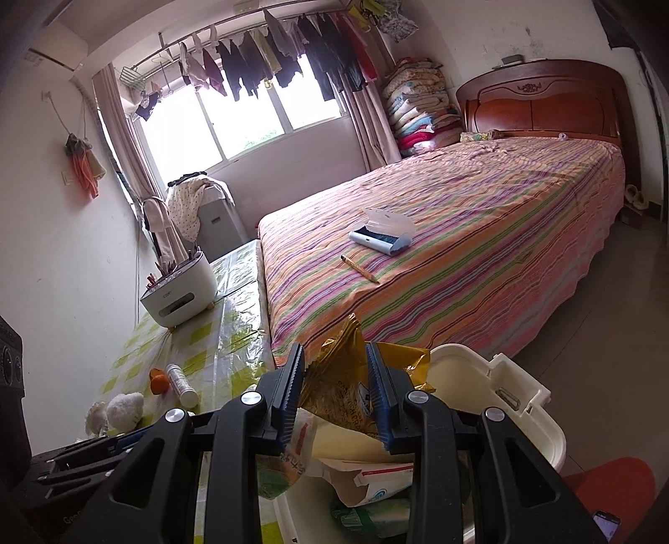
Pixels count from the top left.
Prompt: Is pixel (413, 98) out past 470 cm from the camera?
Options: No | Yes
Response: No

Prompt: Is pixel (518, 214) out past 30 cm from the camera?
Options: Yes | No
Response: Yes

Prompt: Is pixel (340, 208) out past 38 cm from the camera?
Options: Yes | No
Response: Yes

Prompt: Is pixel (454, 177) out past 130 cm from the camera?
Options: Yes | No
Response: No

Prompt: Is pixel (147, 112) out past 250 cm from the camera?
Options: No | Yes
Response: No

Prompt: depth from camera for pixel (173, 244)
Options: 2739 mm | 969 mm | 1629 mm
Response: 1629 mm

